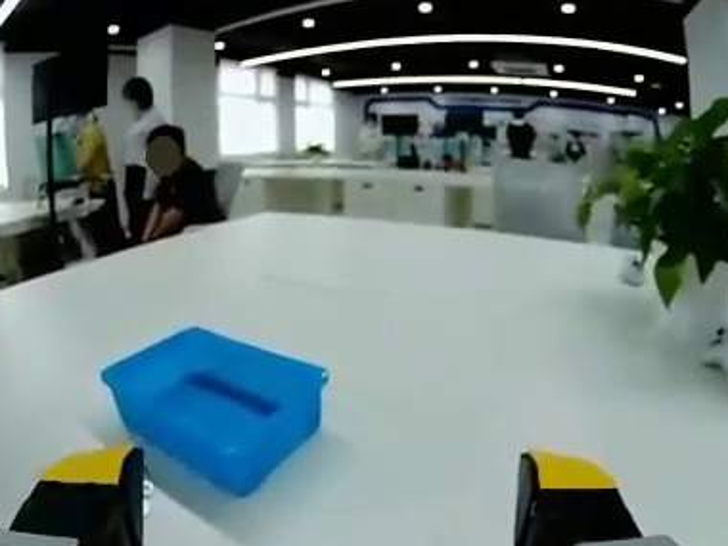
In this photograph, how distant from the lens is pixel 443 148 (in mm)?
5022

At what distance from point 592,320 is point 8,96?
4549mm

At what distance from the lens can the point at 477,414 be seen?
0.351 metres

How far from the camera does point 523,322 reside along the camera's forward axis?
540 millimetres

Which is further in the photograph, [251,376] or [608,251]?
[608,251]

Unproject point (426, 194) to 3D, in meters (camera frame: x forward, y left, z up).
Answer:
(2.632, -0.416, 0.514)

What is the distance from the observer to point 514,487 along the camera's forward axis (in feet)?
0.851

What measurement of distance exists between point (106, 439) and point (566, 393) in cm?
44.1

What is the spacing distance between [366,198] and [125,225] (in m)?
1.700

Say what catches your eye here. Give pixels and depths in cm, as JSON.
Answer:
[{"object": "container", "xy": [219, 403], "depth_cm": 34.8}]

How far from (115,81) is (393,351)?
4.632 m

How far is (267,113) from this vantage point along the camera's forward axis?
5.138 meters

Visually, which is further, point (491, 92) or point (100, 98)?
point (491, 92)

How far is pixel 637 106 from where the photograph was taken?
4092 mm

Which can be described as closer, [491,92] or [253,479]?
[253,479]

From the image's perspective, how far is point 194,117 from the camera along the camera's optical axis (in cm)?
371.9

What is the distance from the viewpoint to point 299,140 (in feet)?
16.656

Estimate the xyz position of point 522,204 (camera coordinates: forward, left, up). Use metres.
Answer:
(1.620, -0.675, 0.286)
